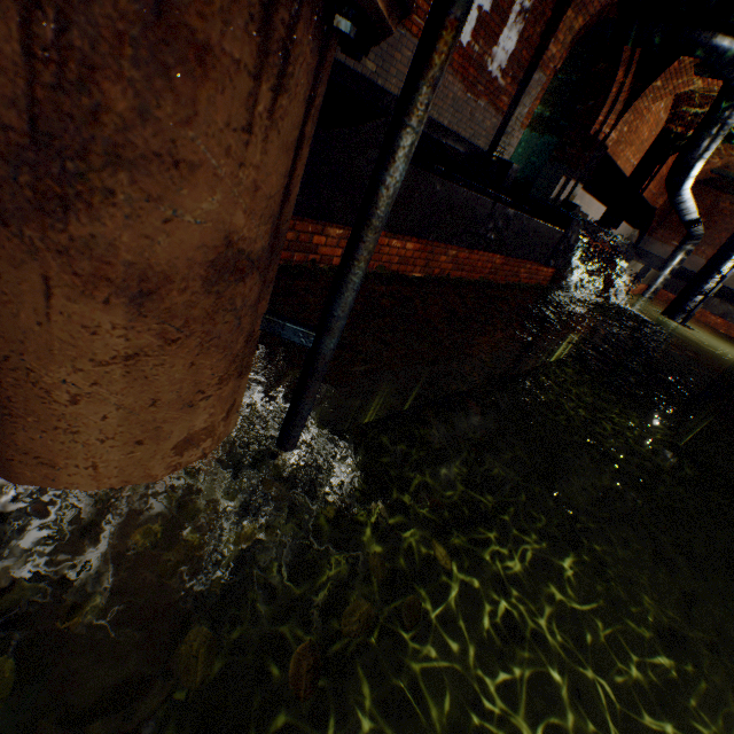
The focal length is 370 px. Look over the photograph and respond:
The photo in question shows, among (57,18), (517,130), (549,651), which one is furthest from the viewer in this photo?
(517,130)

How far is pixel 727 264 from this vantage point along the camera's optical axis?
40.8 feet

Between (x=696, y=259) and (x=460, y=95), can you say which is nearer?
(x=460, y=95)

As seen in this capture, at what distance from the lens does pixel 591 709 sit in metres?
5.42

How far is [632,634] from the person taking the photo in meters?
6.63

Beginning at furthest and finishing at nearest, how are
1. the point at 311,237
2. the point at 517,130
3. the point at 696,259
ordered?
the point at 696,259 > the point at 517,130 > the point at 311,237

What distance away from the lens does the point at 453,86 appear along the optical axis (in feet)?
20.6

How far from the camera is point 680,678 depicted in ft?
20.5

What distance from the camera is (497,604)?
6195mm

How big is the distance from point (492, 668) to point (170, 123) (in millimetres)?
7081

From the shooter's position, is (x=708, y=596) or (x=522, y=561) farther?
(x=708, y=596)

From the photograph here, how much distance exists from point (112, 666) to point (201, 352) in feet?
7.29

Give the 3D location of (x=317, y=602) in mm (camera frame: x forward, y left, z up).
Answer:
(4879, 663, -3133)

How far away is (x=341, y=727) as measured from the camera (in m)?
4.14

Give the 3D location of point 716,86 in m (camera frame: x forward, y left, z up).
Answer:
(9.87, -9.39, 7.54)

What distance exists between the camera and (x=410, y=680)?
4.68 metres

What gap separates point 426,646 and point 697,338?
2199 cm

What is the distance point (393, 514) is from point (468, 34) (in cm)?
797

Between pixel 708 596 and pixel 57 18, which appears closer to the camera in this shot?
pixel 57 18

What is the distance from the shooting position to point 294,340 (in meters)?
1.40

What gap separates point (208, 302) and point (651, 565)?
11.4 m

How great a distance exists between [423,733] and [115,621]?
438cm

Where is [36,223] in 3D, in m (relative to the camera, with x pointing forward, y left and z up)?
(0.75, 0.68, 0.30)
